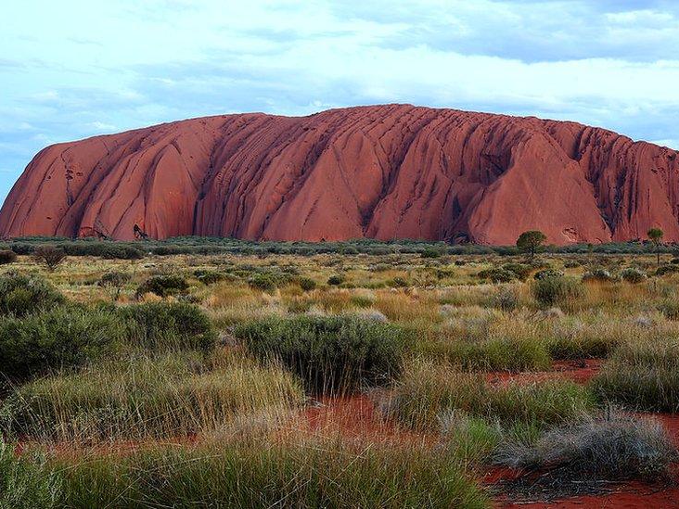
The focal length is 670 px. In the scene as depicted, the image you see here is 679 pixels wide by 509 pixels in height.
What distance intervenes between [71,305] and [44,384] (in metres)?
5.13

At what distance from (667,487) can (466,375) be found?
7.75ft

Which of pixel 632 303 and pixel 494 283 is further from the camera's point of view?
pixel 494 283

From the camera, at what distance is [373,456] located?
345 centimetres

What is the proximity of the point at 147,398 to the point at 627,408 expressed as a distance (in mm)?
4260

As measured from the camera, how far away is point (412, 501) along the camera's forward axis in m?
3.26

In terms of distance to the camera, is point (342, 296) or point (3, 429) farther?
point (342, 296)

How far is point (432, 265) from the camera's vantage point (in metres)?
35.9

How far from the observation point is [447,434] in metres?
4.36

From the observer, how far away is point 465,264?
38301 mm

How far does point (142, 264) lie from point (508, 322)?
31.0 metres

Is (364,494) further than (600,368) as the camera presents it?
No

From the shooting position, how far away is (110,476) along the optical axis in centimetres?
364

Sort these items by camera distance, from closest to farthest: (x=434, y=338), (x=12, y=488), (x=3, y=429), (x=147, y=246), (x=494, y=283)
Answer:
1. (x=12, y=488)
2. (x=3, y=429)
3. (x=434, y=338)
4. (x=494, y=283)
5. (x=147, y=246)

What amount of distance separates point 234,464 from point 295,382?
121 inches

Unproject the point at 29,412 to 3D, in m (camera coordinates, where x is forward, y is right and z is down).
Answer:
(5.58, -2.52, 1.29)

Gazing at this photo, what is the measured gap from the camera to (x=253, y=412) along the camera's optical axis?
4730mm

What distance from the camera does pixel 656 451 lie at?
429 cm

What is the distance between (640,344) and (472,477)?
15.5ft

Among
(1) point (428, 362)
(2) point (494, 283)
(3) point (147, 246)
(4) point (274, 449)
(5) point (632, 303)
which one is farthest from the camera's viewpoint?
(3) point (147, 246)

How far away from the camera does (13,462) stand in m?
3.23

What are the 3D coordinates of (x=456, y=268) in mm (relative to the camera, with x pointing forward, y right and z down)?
(32906, 5847, 695)

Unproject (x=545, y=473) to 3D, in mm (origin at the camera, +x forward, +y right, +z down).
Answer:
(4443, 1398, 1484)
